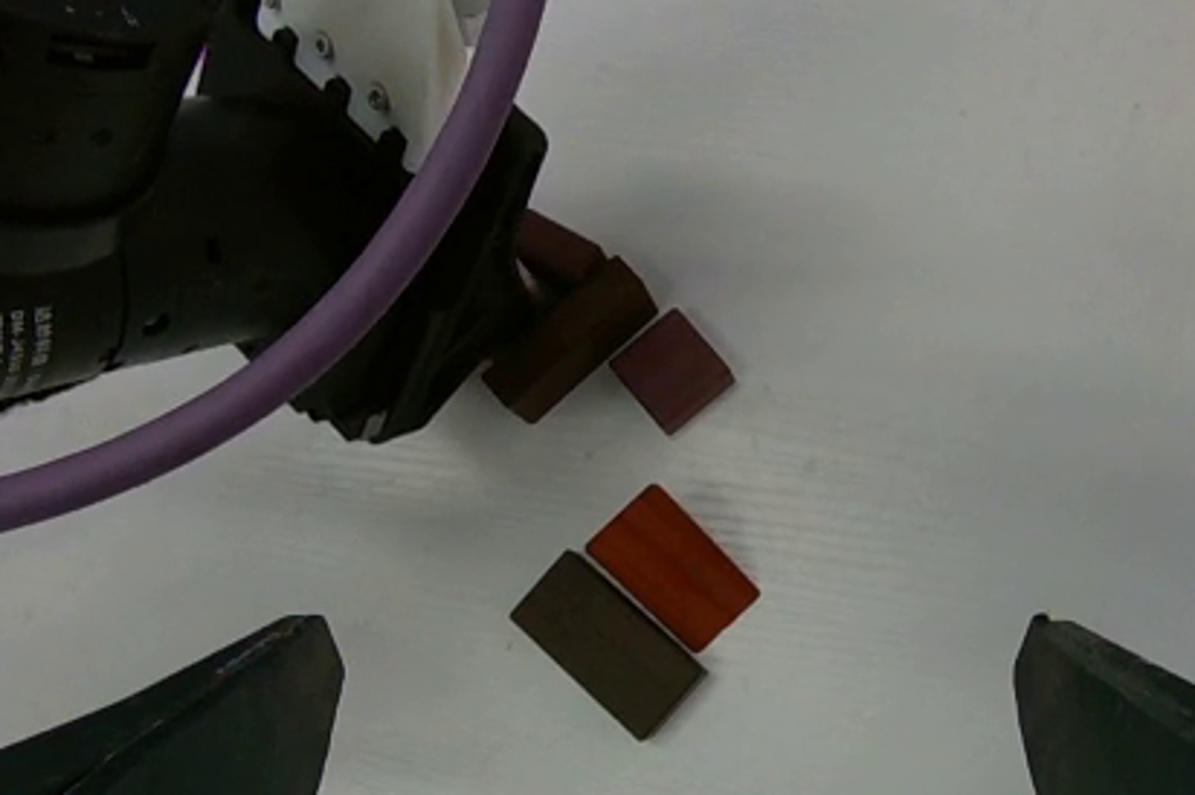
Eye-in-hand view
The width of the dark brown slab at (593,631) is 2.9 centimetres.
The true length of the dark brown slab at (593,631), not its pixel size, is 5.8 centimetres.
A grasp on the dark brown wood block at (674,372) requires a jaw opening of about 2.9 centimetres.
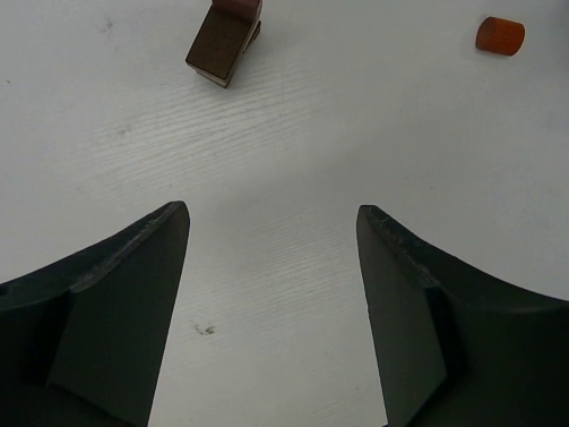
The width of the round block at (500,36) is 3.7 centimetres.
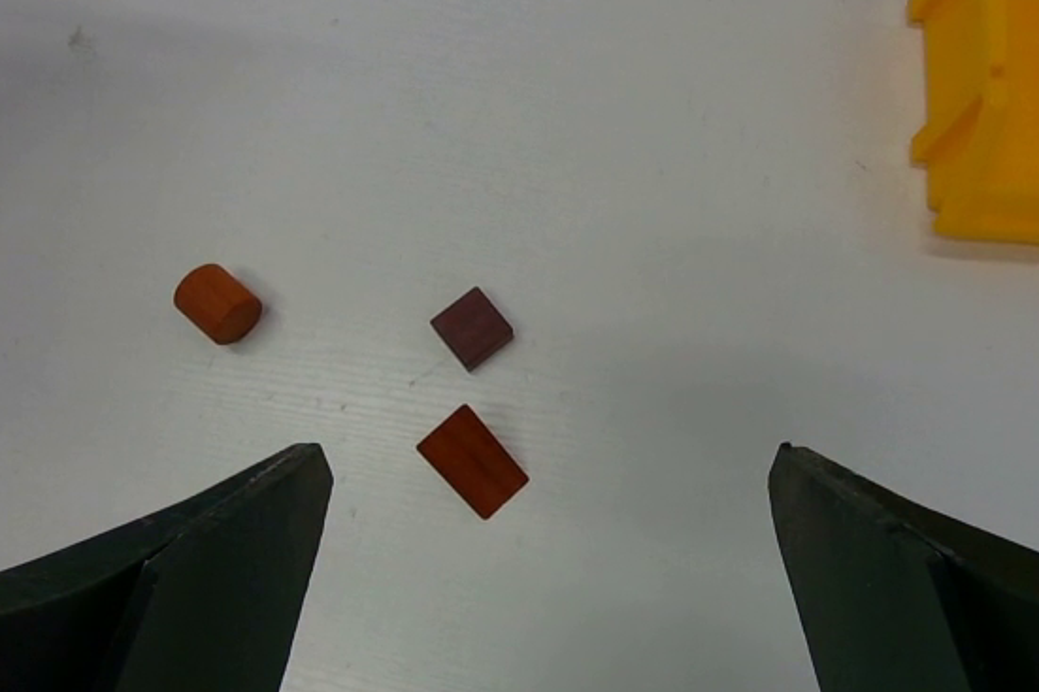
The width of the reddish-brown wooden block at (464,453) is 2.8 centimetres.
